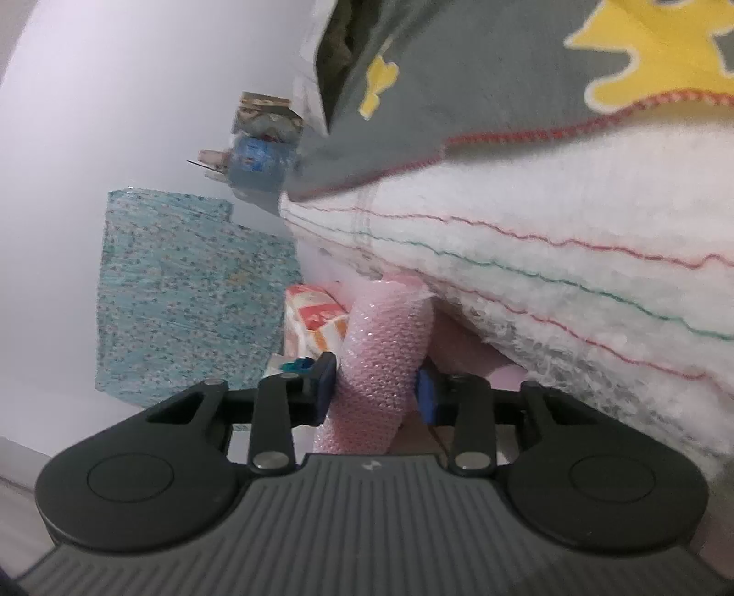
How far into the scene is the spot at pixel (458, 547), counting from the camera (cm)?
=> Depth: 3.6 cm.
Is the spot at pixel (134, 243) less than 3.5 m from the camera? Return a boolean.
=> true
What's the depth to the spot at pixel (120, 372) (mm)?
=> About 1604 mm.
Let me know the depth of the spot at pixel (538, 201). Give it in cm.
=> The spot at pixel (538, 201) sits about 6.9 cm away.
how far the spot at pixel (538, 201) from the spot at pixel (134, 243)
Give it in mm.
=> approx 1954 mm
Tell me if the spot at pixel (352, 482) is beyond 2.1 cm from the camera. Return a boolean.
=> true
